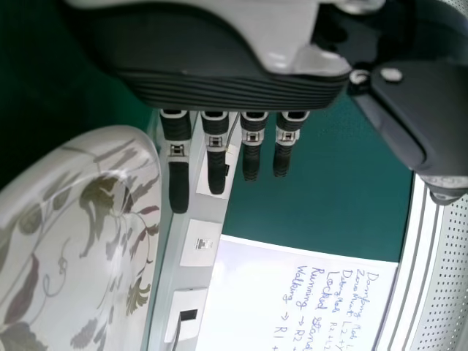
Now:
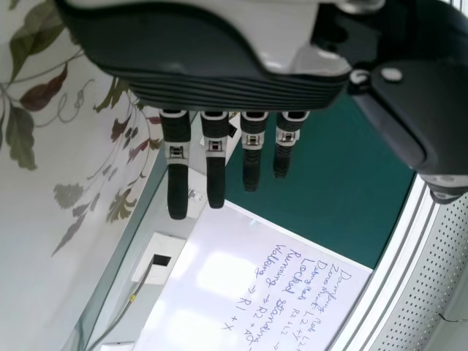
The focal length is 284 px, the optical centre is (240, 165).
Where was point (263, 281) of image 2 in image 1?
[294, 305]
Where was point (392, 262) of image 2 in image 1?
[415, 250]
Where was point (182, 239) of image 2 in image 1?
[203, 288]
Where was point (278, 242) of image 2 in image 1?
[299, 264]
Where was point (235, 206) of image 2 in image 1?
[247, 241]
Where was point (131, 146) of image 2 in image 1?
[130, 245]
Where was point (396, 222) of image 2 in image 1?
[409, 210]
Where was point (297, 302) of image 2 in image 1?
[332, 315]
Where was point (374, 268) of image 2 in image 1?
[399, 261]
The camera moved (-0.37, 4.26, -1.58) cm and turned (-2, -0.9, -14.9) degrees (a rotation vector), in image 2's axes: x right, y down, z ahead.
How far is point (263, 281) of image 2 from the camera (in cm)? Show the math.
Same point in image 1: (294, 305)
Lens distortion: too large to triangulate
Estimated depth ~ 50.4 cm
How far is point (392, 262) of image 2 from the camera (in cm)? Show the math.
Same point in image 1: (415, 250)
Lens distortion: too large to triangulate
Estimated depth ~ 52.4 cm
